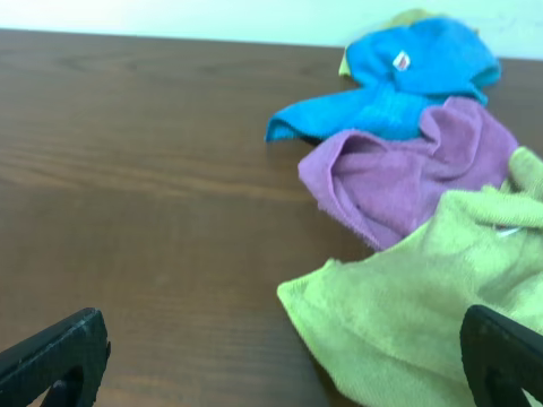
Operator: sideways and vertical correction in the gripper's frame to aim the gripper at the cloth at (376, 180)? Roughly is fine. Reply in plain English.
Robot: It's 8 centimetres to the right and 3 centimetres down.
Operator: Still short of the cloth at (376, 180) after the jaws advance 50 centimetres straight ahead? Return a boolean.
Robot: false
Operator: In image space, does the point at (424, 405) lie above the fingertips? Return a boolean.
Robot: False.
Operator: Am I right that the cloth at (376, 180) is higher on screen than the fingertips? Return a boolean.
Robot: True.
